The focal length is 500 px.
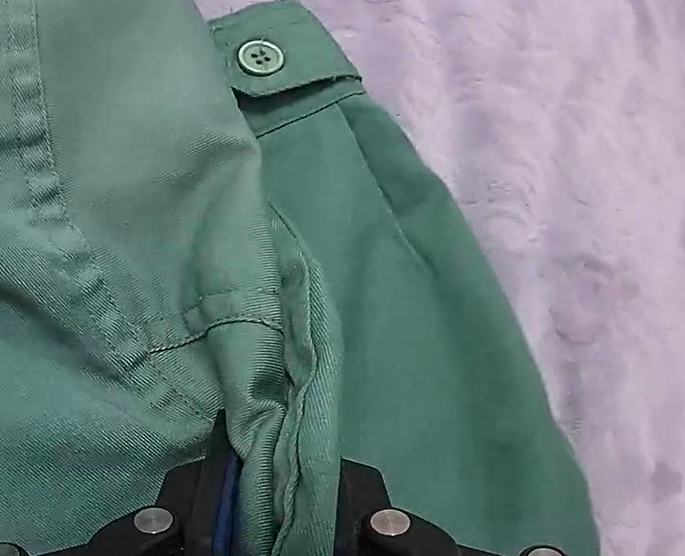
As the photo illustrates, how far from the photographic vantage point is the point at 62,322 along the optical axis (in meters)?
0.11

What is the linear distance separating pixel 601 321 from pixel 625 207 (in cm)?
8.1

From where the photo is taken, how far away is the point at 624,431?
22.0cm

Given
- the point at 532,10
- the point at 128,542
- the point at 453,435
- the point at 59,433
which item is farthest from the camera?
the point at 532,10

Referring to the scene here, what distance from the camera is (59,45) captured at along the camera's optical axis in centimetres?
11.9

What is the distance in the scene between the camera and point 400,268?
150mm

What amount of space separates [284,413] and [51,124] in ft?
0.32

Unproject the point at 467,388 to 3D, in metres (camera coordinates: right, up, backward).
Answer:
(0.038, -0.032, -0.144)

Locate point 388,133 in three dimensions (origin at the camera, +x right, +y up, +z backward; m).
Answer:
(0.016, 0.047, -0.159)

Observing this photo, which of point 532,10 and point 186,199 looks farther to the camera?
point 532,10

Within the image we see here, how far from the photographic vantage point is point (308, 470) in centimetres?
9.5

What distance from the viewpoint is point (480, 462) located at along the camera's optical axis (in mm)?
139

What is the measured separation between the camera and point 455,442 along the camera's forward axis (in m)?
0.14

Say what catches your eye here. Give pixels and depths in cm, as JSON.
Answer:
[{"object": "green button", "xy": [261, 55], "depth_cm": 15.0}, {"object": "purple blanket", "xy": [559, 82], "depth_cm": 28.7}]

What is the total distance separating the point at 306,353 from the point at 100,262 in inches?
2.16

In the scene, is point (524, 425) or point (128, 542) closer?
point (128, 542)

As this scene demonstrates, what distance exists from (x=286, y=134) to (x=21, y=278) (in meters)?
0.09

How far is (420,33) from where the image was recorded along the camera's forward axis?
24.6cm
